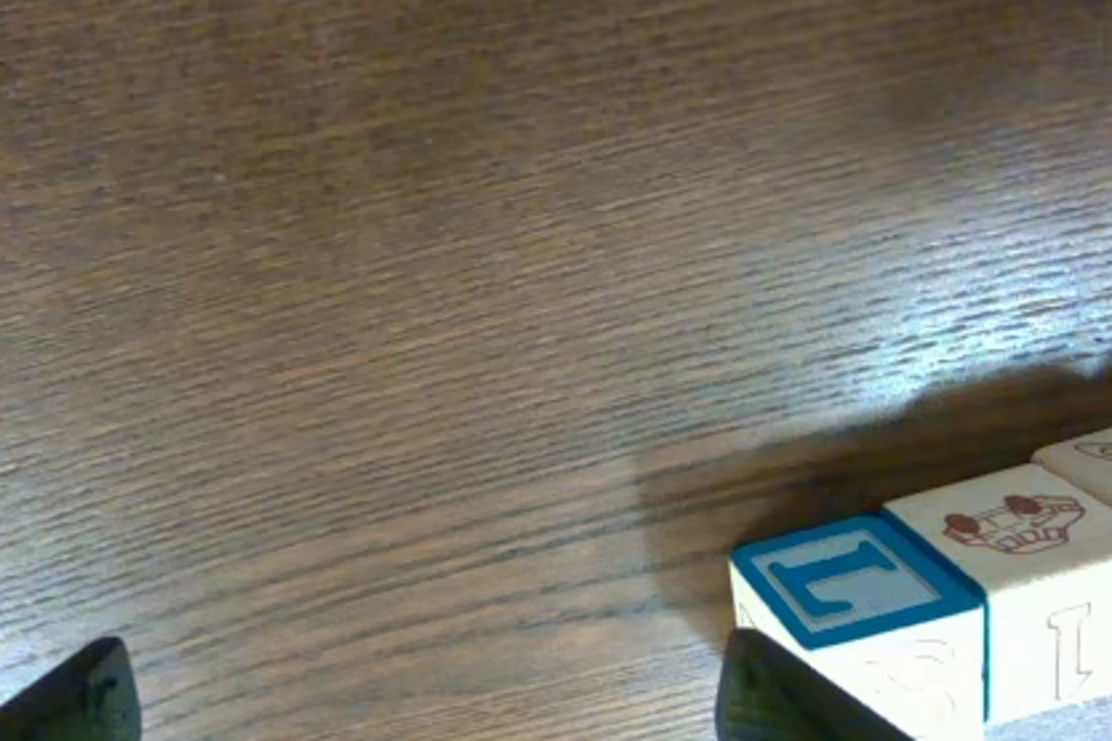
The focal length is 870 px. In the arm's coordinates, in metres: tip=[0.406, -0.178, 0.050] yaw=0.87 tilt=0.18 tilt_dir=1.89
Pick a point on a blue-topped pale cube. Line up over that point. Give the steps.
Blue-topped pale cube: at (849, 595)
Where the gripper would land: (398, 467)
Gap right in the picture: about 0.074 m
Gap up in the picture: about -0.017 m
Picture right, in the arm's axes = (cos(yaw), sin(yaw)) = (cos(0.87), sin(0.87)) = (0.645, 0.764)
Picture up, in the arm's axes = (-sin(yaw), cos(yaw)) = (-0.764, 0.645)
Move = gap right * picture right + gap up * picture up = 0.074 * (0.645, 0.764) + (-0.017) * (-0.764, 0.645) = (0.061, 0.046) m
New position = tip + move = (0.406, -0.178) + (0.061, 0.046) = (0.467, -0.132) m
Distance to move = sqrt(0.061^2 + 0.046^2) = 0.076 m
Already lined up (within 0.02 m)? 0.076 >= 0.02, so no
